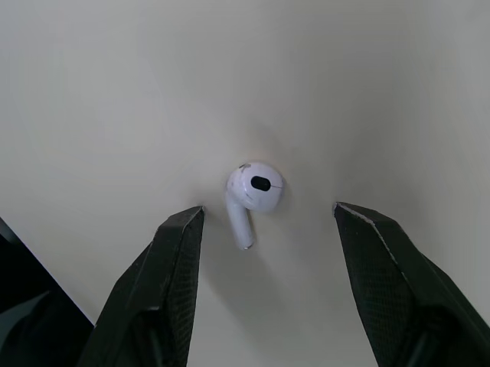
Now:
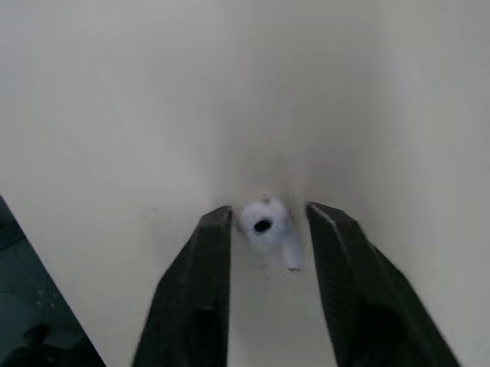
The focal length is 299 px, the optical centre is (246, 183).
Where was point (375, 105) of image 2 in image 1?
[345, 94]
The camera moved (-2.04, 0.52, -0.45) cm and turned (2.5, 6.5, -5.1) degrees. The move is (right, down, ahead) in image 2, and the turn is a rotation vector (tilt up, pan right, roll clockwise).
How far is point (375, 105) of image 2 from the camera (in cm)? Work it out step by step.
In image 1: (345, 94)
Lens distortion: small
Without the rotation = (345, 94) rotated by (-2.5, -6.5, 5.1) degrees = (314, 118)
Disparity in x = 314 − 375 = -61 px
Pixels from centre = 314 − 246 = 68 px
Depth = (focal length × move right − pixels from centre × move ahead) / disparity = (299 × (-2.04) − 68 × (-0.45)) / (-61) = (-609.96 − (-30.6)) / (-61) = -579.36 / (-61) = 9.5 cm
